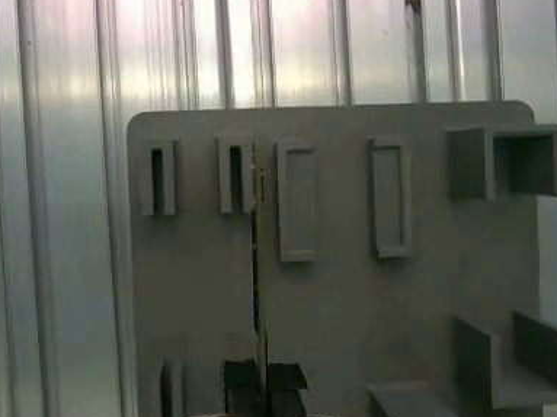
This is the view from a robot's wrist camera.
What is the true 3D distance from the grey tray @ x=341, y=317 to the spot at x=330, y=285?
Around 1.7 cm.
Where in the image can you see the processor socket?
Processor socket not found.
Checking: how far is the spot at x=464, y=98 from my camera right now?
Around 30.5 cm.
